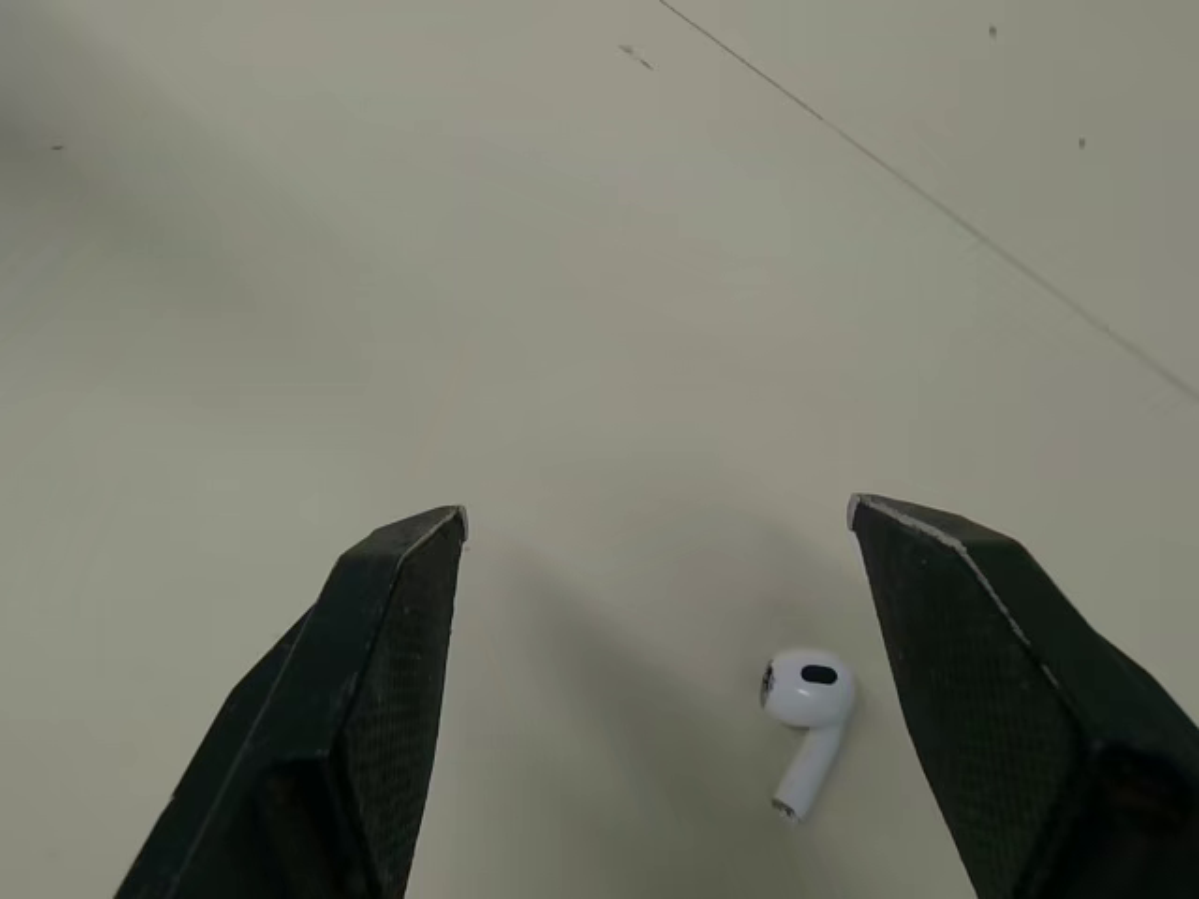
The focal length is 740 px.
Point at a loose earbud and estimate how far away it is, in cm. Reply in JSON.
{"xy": [812, 697], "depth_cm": 13.6}
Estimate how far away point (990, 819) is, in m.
0.07
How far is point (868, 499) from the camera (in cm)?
10.3
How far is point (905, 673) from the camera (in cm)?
8.7
